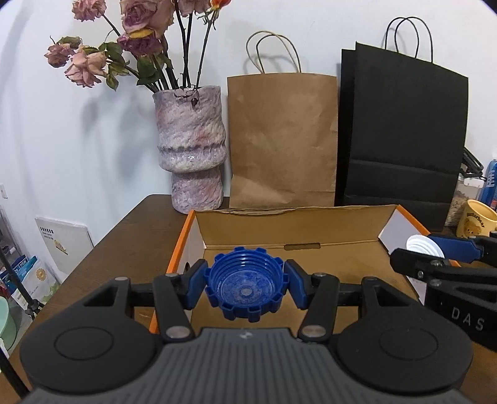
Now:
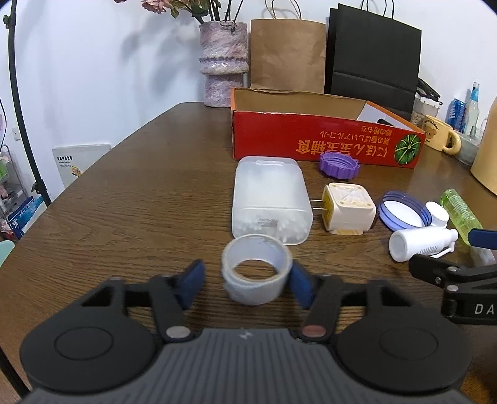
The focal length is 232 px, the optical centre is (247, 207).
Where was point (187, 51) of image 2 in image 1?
[150, 126]
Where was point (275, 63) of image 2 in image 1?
[262, 146]
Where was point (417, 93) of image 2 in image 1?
[460, 174]
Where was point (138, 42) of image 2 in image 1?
[97, 112]
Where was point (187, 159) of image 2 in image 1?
hidden
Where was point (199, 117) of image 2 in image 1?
[156, 242]
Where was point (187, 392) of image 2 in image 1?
on the gripper
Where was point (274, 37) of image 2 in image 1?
[260, 104]
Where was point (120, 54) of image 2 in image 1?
[81, 126]
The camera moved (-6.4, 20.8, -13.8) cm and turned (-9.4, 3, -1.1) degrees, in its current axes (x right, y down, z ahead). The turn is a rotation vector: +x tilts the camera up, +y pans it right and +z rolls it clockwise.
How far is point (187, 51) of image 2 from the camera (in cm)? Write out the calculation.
In image 1: (150, 126)
Lens distortion: too large to triangulate
Depth ≈ 58.6 cm
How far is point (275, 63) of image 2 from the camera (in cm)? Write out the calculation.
In image 1: (262, 146)
Lens distortion: too large to triangulate
Depth ≈ 53.7 cm
